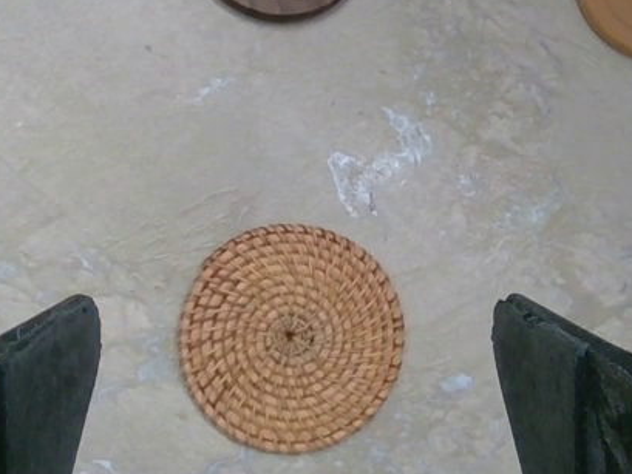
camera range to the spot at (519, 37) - 360 millimetres
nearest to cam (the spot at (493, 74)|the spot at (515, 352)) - the spot at (515, 352)
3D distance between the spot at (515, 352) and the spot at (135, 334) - 211 millimetres
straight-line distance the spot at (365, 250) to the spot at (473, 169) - 73 millimetres
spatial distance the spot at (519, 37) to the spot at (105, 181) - 227 millimetres
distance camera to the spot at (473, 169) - 347 millimetres
